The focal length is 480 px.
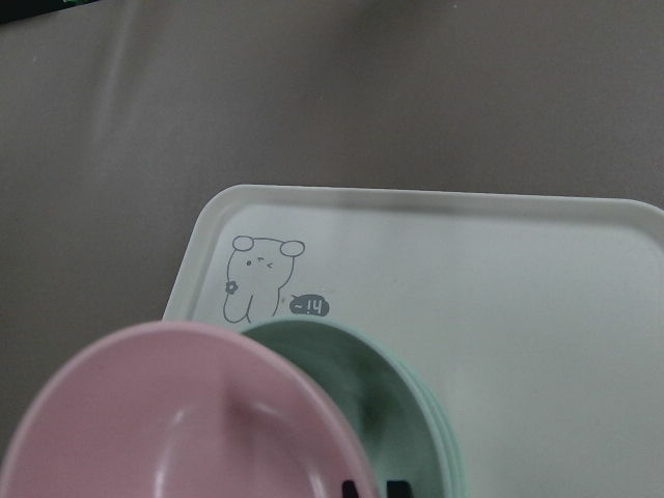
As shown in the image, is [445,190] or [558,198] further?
[445,190]

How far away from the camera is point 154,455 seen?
0.672 feet

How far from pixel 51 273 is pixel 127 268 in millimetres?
88

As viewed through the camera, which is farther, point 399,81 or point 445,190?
point 399,81

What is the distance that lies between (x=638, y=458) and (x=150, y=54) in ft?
1.680

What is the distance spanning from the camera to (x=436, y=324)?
10.83 inches

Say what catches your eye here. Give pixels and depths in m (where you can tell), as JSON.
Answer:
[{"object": "green bowl", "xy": [363, 394]}, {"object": "pink bowl", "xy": [177, 425], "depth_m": 0.206}]

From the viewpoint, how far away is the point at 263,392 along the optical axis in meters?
0.194

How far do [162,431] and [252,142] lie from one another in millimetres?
243

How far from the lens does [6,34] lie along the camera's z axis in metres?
0.631

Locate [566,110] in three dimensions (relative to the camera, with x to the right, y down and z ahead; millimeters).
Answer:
(143, -84, 294)

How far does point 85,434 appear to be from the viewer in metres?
0.195

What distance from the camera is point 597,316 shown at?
0.245 meters

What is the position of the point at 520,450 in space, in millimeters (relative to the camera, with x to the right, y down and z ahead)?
(92, 100, 237)

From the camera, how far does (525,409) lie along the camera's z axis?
0.242 meters

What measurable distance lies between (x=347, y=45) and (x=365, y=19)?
27mm

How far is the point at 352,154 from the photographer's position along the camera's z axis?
0.344 m

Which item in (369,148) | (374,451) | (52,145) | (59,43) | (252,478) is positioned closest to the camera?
(252,478)
